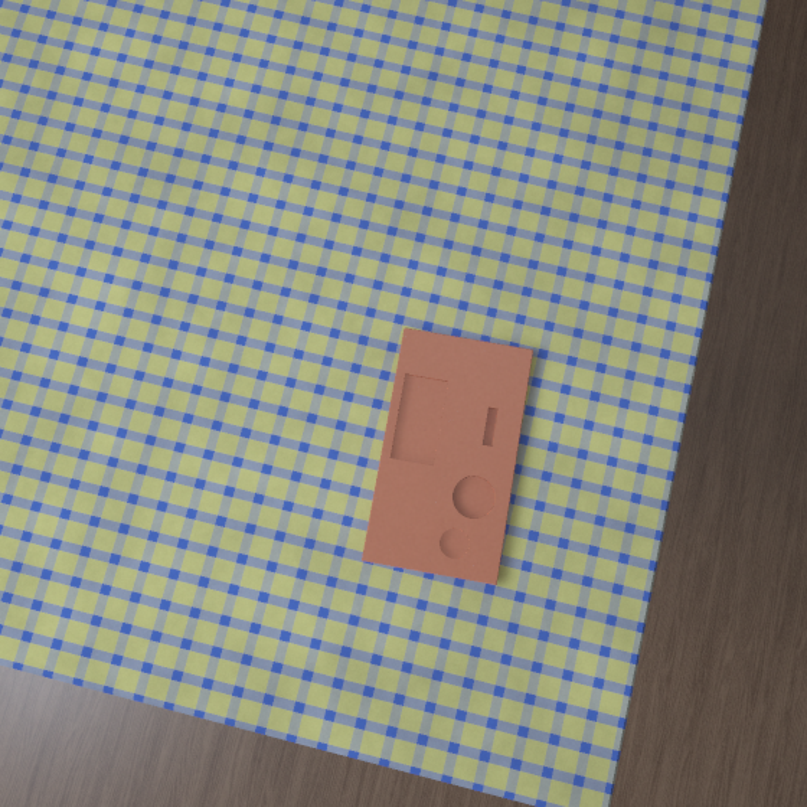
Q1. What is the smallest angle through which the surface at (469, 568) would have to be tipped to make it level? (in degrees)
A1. 0

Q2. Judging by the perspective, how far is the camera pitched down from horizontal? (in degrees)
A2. 80

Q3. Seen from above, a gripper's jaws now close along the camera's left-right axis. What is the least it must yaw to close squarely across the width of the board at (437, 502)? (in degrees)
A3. 10

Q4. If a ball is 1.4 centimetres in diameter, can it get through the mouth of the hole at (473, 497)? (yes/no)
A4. Yes

